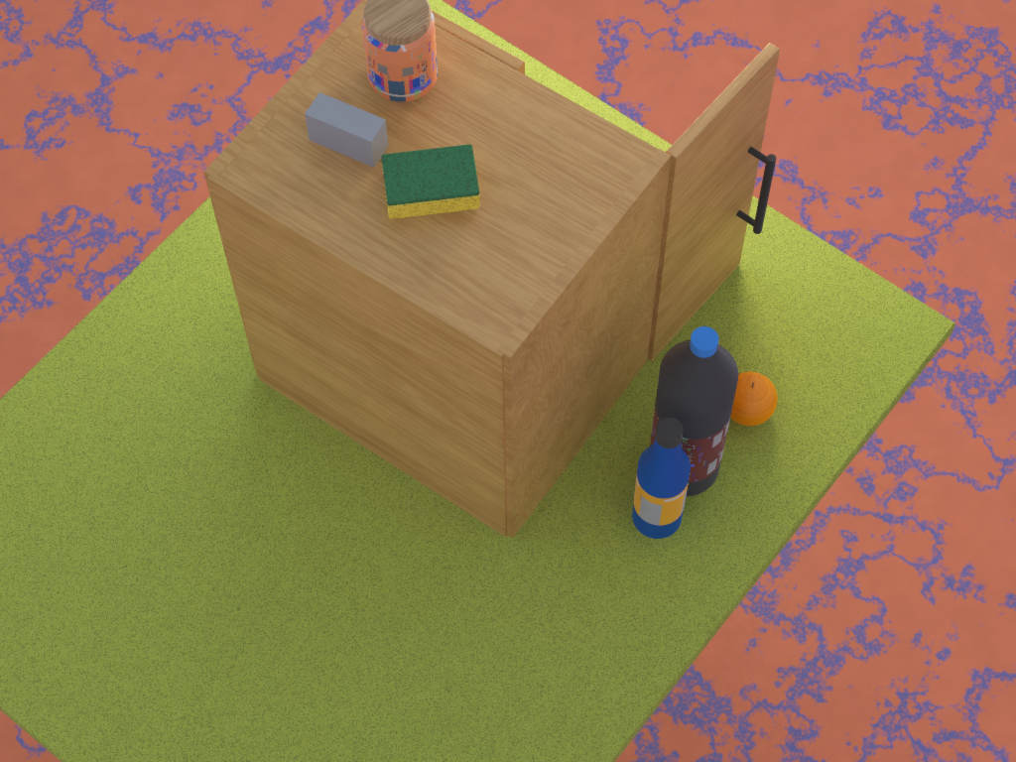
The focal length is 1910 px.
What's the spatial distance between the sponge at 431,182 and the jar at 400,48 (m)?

0.14

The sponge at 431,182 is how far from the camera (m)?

1.96

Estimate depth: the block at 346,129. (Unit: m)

1.97

